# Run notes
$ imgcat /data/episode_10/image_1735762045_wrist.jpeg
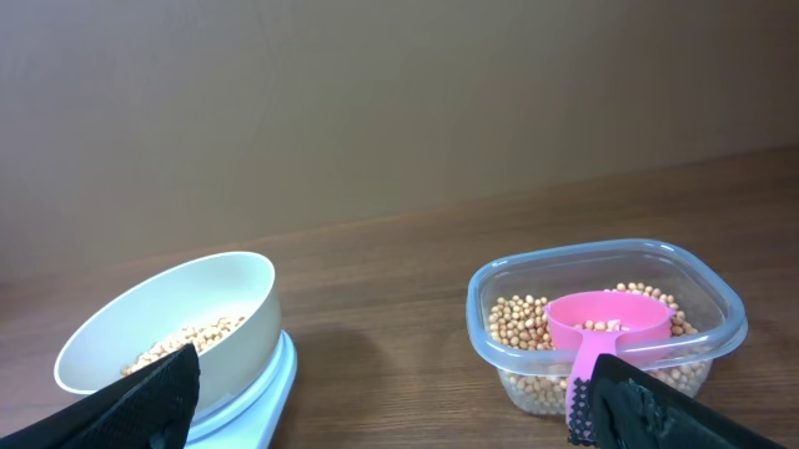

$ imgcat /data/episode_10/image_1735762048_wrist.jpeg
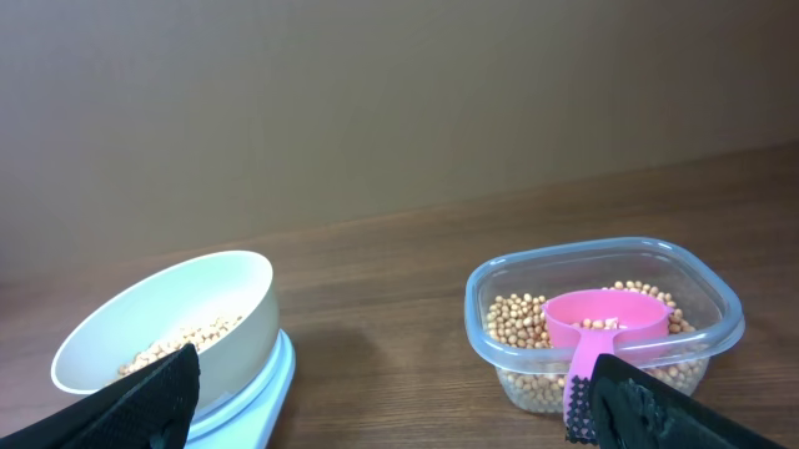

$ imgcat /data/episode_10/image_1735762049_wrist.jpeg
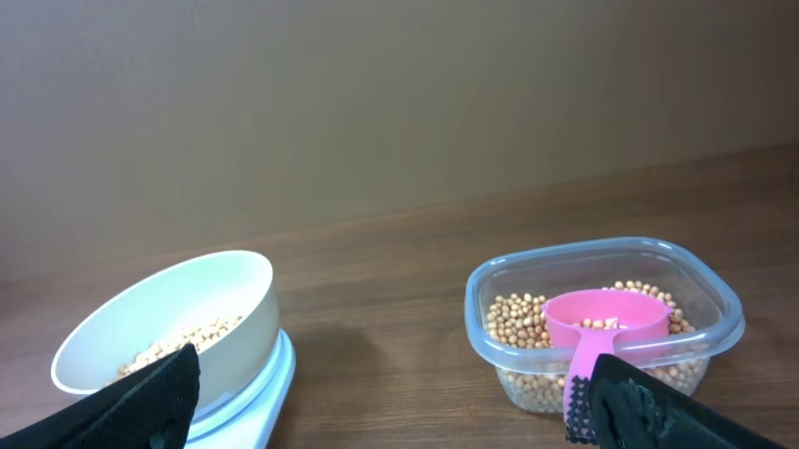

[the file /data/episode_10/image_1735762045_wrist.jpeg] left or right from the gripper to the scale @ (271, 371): left
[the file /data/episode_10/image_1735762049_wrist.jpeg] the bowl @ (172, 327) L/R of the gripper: left
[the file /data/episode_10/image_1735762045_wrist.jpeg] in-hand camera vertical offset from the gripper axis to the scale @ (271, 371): down by 6.9 inches
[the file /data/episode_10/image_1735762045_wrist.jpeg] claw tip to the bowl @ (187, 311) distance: 14.3 inches
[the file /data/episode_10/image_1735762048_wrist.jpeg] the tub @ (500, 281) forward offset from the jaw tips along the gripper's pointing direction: 8.1 inches
